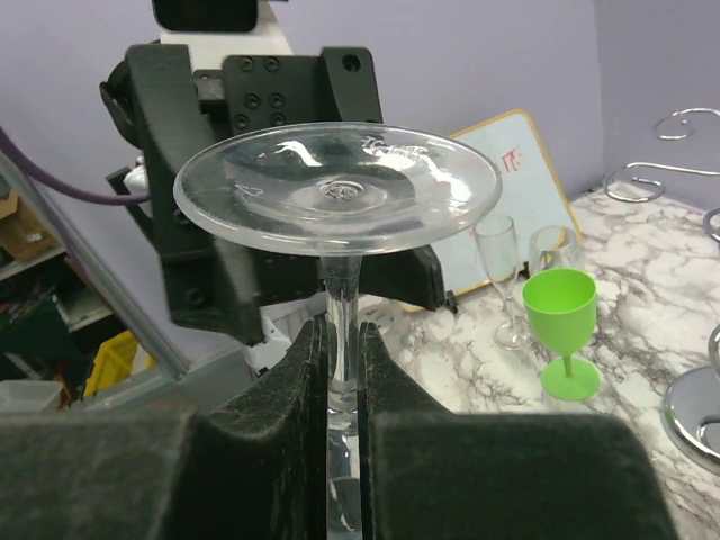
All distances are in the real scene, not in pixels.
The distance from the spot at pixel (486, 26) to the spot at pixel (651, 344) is 609 millimetres.
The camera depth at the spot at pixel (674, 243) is 749 millimetres.
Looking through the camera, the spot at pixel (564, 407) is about 582 millimetres away.
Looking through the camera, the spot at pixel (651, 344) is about 610 millimetres away.
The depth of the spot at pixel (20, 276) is 2361 millimetres.
